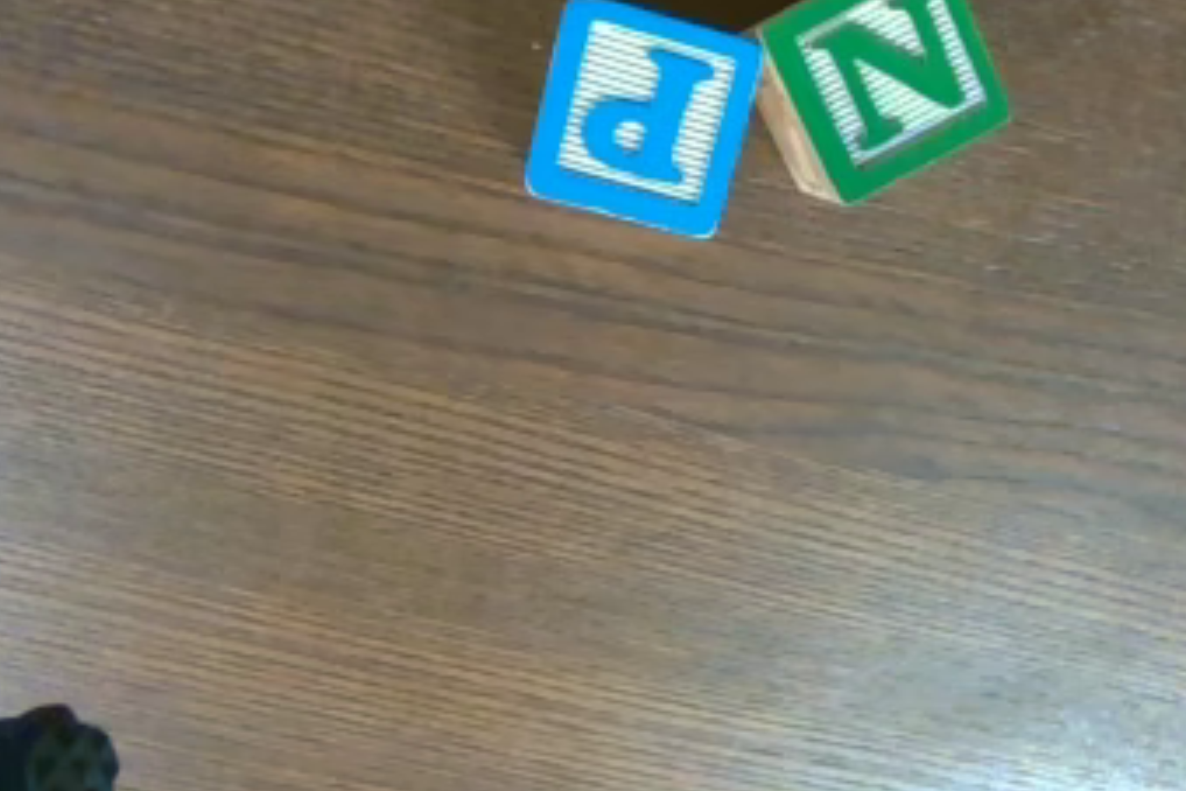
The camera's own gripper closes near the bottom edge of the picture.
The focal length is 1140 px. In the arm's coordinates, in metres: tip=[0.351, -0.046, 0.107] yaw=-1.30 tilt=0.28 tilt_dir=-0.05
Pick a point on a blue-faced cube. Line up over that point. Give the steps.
Blue-faced cube: at (652, 78)
Spot straight below the gripper: (611, 427)
Offset right in the picture ~ 0.005 m
Offset up in the picture ~ 0.060 m
Picture right, in the arm's axes = (cos(yaw), sin(yaw)) = (cos(-1.30), sin(-1.30)) = (0.267, -0.964)
Picture up, in the arm's axes = (-sin(yaw), cos(yaw)) = (0.964, 0.267)
Move = offset right * picture right + offset up * picture up = 0.005 * (0.267, -0.964) + 0.060 * (0.964, 0.267) = (0.059, 0.011) m
New position = tip + move = (0.351, -0.046) + (0.059, 0.011) = (0.410, -0.035) m
Length of the move = sqrt(0.059**2 + 0.011**2) = 0.060 m
Already lined up (within 0.02 m)? 0.060 >= 0.02, so no
